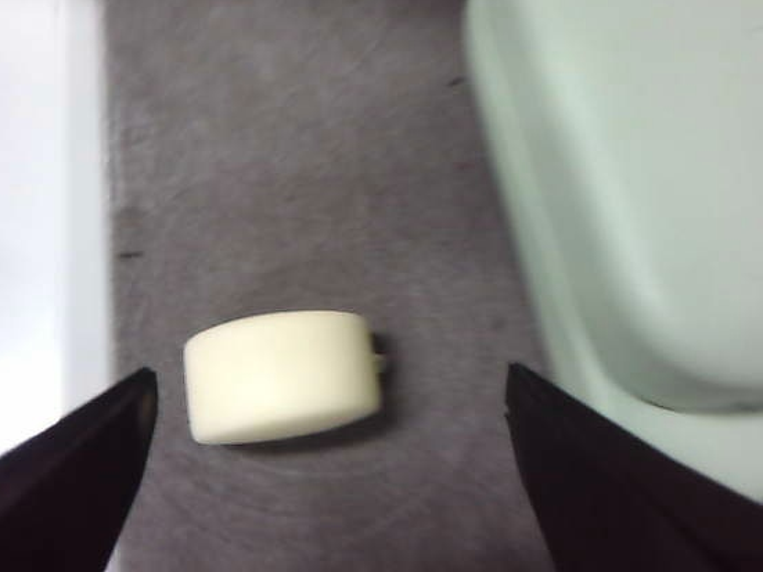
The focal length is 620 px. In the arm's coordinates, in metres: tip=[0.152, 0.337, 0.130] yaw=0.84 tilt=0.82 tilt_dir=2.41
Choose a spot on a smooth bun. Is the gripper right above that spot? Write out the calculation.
Smooth bun: pixel (281, 377)
Going straight down, the gripper lands at: (331, 451)
Error right in the image ~ -0.016 m
Error up in the image ~ 0.016 m
Image right, in the arm's axes = (cos(yaw), sin(yaw)) = (cos(0.84), sin(0.84)) = (0.667, 0.745)
Image up, in the arm's axes = (-sin(yaw), cos(yaw)) = (-0.745, 0.667)
Move = error right * image right + error up * image up = -0.016 * (0.667, 0.745) + 0.016 * (-0.745, 0.667) = (-0.023, -0.001) m
Target = tip + move = (0.152, 0.337) + (-0.023, -0.001) = (0.129, 0.336) m
Length of the move = sqrt((-0.023)**2 + (-0.001)**2) = 0.023 m
Lined up (within 0.02 m)? 0.023 >= 0.02, so no
